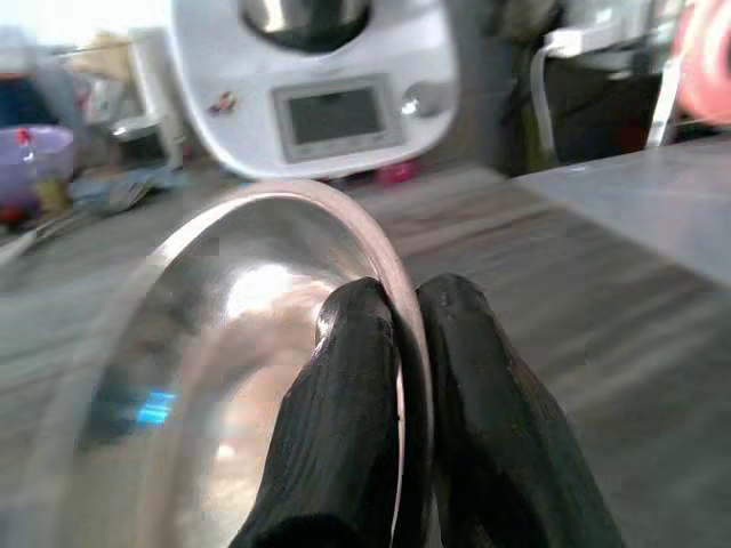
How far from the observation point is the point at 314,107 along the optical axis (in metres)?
0.47

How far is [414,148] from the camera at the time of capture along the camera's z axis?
0.47 meters

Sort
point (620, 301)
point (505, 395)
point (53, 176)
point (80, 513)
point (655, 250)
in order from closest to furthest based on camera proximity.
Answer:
point (505, 395)
point (80, 513)
point (620, 301)
point (655, 250)
point (53, 176)

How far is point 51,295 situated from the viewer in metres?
0.33

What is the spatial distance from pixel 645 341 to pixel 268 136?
36.9 cm

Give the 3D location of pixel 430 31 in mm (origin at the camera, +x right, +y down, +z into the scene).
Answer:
(70, -257, 500)

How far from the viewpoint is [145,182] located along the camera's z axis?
0.52m

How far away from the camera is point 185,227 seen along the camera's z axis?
0.16 metres

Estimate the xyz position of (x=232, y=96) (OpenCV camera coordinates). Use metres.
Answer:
(-0.134, -0.173, 0.464)

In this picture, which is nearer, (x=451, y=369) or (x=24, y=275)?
(x=451, y=369)

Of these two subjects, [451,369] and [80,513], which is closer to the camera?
[451,369]

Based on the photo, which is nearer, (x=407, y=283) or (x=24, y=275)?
(x=407, y=283)

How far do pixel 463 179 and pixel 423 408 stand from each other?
0.41 meters

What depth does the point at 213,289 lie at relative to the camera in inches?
6.58

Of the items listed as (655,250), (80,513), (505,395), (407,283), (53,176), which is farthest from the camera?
(53,176)

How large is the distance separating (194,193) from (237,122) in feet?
0.33

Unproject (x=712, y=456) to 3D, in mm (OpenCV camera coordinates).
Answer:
(124, 67, 164)

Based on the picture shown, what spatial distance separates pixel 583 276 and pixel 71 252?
1.339 feet

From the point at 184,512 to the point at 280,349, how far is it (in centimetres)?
6.0

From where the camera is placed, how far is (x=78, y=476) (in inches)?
5.76

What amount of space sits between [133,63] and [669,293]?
64.5 centimetres

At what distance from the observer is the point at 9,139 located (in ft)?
1.80

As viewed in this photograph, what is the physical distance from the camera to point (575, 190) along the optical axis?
414 mm
